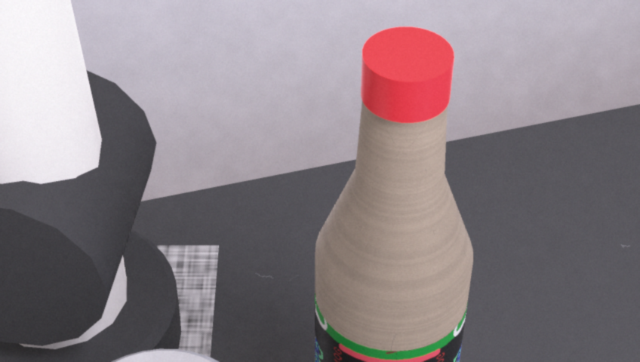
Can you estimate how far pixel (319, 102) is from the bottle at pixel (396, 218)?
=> 67.7 centimetres
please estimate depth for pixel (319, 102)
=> 108.0 centimetres
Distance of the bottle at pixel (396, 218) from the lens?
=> 40.8 centimetres
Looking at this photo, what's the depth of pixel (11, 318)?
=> 50.5 centimetres
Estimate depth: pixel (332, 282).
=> 43.1 centimetres
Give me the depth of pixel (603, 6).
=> 110.2 centimetres
